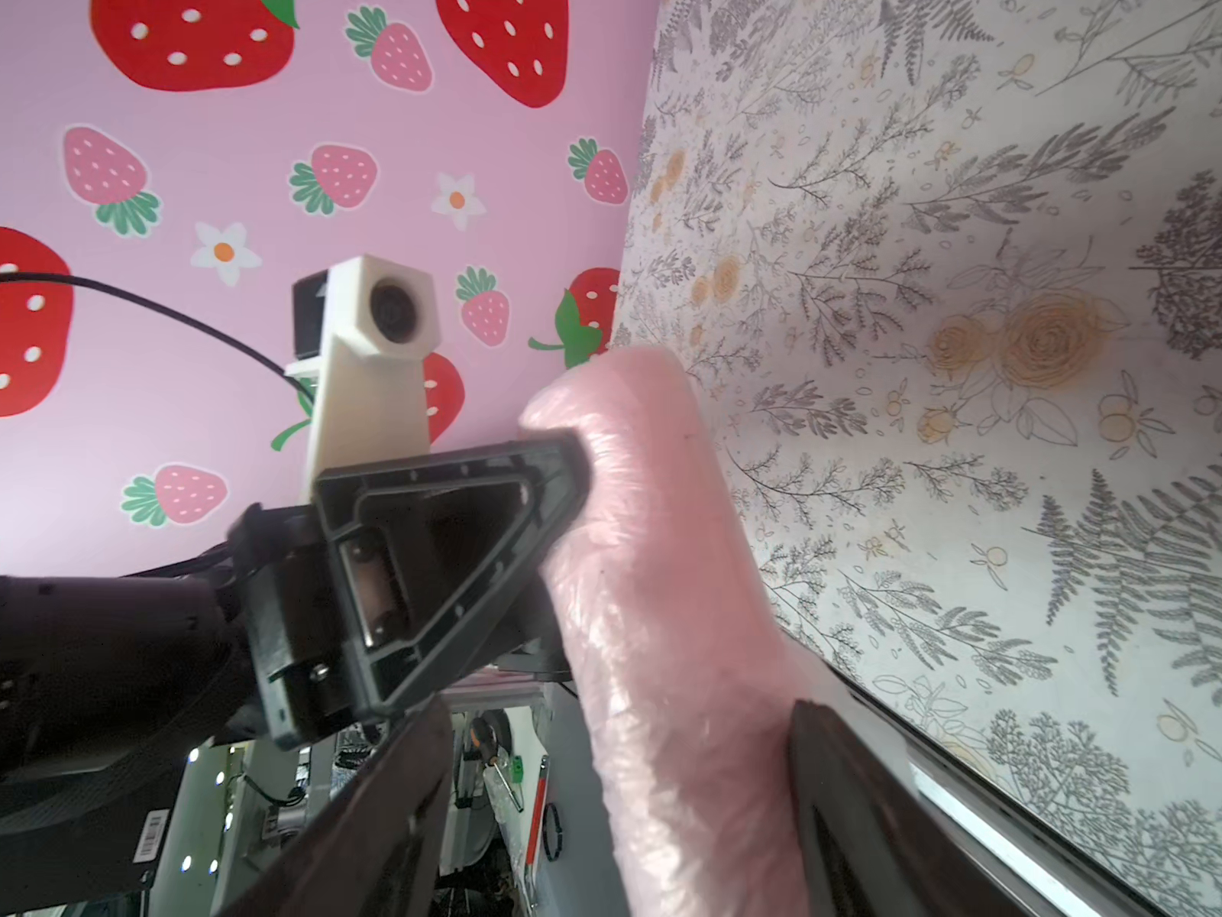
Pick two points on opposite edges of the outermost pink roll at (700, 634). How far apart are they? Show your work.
True size: about 4.4 cm
Edge pixels: (572, 667), (771, 616)
Apparent size = sqrt((771 - 572)^2 + (667 - 616)^2) = 205 px
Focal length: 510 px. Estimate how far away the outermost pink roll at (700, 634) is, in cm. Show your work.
Depth = focal length * true size / apparent size = 510 * 4.4 / 205 = 10.9 cm
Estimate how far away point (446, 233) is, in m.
0.640
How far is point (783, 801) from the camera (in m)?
0.093
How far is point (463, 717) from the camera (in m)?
1.118
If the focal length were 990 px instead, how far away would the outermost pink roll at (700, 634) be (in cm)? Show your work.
Depth = focal length * true size / apparent size = 990 * 4.4 / 205 = 21.2 cm
